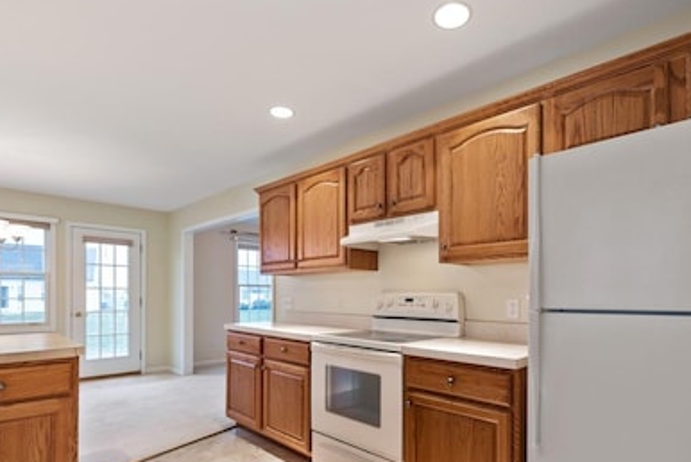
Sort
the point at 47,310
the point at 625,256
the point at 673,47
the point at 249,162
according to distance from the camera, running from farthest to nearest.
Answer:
the point at 47,310, the point at 249,162, the point at 673,47, the point at 625,256

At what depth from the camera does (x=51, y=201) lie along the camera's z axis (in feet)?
18.8

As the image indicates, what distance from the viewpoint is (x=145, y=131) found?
3.52 m

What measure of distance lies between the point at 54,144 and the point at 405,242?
117 inches

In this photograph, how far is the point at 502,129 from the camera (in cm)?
215

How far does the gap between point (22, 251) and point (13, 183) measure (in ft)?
2.78

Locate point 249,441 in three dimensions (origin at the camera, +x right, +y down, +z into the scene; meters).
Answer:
(-0.73, 1.65, 3.28)

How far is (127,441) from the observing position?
10.9 feet

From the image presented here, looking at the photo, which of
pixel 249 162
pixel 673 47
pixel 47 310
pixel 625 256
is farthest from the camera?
pixel 47 310

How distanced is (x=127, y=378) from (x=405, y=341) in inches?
193

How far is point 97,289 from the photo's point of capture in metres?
6.01

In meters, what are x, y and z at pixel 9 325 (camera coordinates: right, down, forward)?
(-3.87, 1.14, 5.34)

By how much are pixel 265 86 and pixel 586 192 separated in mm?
1954

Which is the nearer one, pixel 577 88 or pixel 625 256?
pixel 625 256

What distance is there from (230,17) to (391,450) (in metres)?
2.18

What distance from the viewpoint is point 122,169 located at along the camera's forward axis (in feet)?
14.8

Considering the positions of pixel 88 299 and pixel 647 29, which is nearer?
pixel 647 29

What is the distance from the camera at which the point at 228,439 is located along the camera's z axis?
3328 mm

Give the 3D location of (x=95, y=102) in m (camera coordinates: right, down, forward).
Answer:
(-1.54, -0.77, 3.01)

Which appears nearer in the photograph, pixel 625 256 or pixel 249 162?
pixel 625 256

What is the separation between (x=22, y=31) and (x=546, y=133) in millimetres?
2422

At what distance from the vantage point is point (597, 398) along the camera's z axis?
125 cm

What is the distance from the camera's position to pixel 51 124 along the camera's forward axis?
11.2ft
